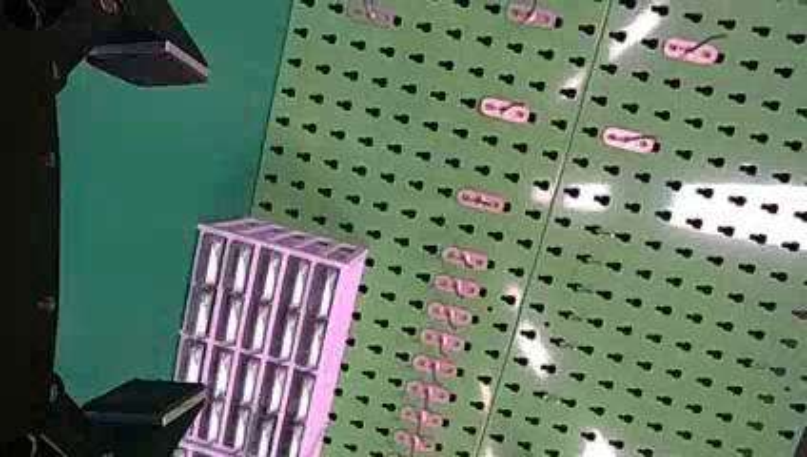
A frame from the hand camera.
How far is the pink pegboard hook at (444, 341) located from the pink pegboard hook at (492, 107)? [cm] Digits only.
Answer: 40.3
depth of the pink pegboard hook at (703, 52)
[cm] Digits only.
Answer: 62.5
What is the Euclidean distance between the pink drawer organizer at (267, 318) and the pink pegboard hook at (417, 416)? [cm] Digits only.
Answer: 33.9
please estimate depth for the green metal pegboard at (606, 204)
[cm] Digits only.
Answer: 67.8
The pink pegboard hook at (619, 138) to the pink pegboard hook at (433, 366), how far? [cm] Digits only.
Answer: 48.9
